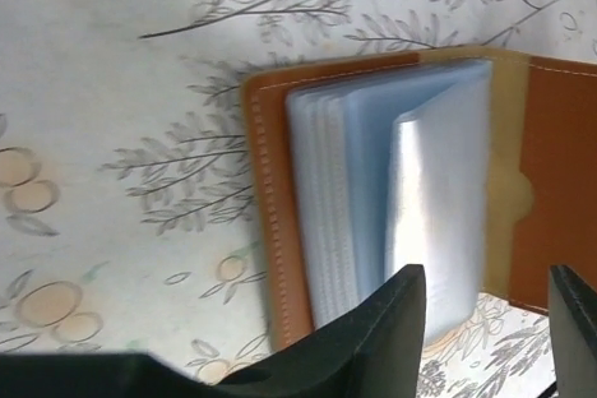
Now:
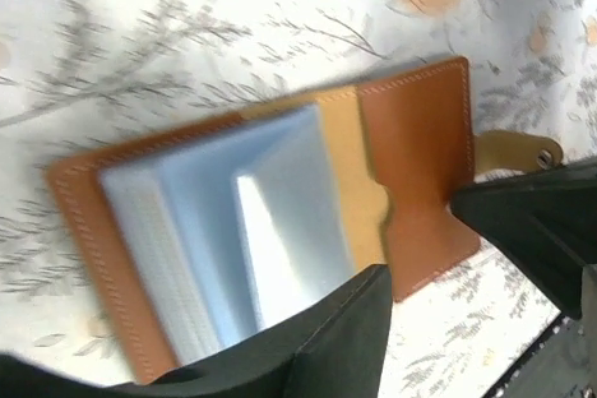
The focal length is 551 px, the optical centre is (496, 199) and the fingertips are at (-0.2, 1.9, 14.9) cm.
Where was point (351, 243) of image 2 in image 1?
[486, 226]
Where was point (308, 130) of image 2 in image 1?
[475, 87]
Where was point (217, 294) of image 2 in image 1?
[362, 243]
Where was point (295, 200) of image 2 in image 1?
[446, 162]
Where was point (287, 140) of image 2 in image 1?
[455, 93]
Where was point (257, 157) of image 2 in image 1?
[424, 104]
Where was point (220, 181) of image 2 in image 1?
[387, 124]
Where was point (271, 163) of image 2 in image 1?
[435, 114]
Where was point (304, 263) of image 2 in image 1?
[437, 230]
